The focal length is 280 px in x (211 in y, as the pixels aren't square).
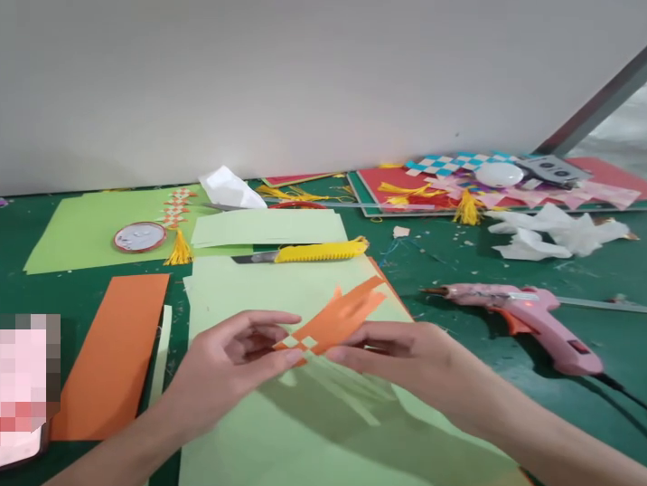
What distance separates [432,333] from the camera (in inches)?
8.23

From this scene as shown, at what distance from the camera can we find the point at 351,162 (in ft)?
1.897

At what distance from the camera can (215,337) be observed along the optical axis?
0.617 ft

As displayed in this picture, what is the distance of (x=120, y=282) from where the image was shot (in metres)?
0.286

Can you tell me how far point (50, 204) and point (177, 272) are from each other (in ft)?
1.034

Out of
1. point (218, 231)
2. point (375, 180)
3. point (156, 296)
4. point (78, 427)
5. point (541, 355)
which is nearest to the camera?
point (78, 427)

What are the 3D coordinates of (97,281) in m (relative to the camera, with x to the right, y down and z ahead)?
(-0.274, 0.061, 0.281)

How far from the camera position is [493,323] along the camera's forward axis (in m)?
0.337

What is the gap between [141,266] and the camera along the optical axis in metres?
0.313

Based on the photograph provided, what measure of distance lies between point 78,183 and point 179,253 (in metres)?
0.325

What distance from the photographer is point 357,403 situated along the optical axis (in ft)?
0.691

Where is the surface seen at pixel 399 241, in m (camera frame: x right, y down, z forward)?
(0.094, 0.000, 0.420)

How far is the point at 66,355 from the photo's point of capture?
211 mm

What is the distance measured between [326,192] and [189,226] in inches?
9.57

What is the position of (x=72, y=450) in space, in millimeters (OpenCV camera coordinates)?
(-190, 214, 157)

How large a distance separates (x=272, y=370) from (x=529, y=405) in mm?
142

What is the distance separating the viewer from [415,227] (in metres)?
0.449

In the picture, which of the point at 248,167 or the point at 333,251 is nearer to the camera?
the point at 333,251

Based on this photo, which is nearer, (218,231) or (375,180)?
(218,231)

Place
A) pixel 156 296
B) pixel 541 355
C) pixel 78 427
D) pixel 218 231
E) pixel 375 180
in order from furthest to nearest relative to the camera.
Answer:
pixel 375 180
pixel 218 231
pixel 541 355
pixel 156 296
pixel 78 427

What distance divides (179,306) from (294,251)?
0.167 meters

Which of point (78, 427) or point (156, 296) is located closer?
point (78, 427)

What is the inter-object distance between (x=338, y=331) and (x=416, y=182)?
0.391m
